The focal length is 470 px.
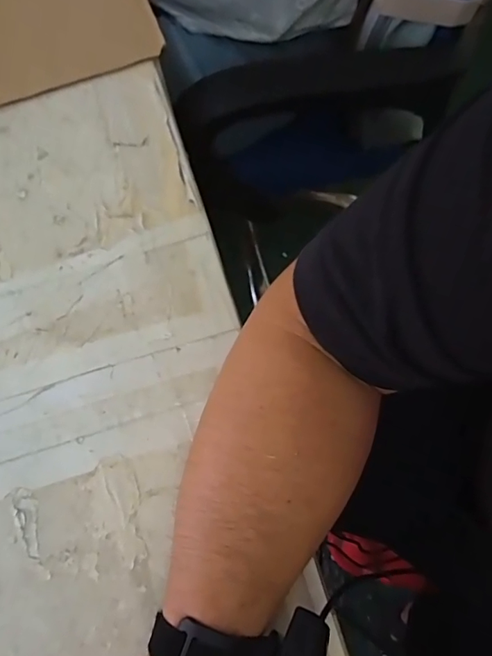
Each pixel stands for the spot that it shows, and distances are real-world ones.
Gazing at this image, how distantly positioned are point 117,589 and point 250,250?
89.5 cm

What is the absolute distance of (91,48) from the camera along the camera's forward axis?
0.418 metres

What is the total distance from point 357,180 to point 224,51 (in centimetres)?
27.4

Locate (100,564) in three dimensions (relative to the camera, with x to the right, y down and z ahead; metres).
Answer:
(-0.097, 0.157, 0.301)

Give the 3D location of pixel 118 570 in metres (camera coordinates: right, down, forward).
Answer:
(-0.084, 0.161, 0.299)

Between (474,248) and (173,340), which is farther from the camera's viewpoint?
(173,340)

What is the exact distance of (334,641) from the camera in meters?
0.292

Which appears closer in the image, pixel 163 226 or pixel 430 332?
pixel 430 332

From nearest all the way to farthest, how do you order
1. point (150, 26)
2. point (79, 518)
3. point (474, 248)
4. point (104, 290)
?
point (474, 248), point (79, 518), point (104, 290), point (150, 26)

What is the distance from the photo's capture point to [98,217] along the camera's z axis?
1.230 feet

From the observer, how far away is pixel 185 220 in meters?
0.374

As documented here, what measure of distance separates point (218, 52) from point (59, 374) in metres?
0.449

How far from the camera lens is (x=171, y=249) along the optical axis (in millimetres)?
367

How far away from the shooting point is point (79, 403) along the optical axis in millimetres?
331

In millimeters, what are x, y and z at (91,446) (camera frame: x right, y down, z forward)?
(-108, 83, 322)

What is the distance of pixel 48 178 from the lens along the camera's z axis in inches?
15.18

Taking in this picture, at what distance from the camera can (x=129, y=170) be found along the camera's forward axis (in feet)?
1.274

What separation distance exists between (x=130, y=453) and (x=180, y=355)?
77 millimetres

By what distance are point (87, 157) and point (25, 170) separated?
0.167ft

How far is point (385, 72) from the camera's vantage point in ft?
1.651

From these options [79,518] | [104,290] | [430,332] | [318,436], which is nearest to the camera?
[430,332]
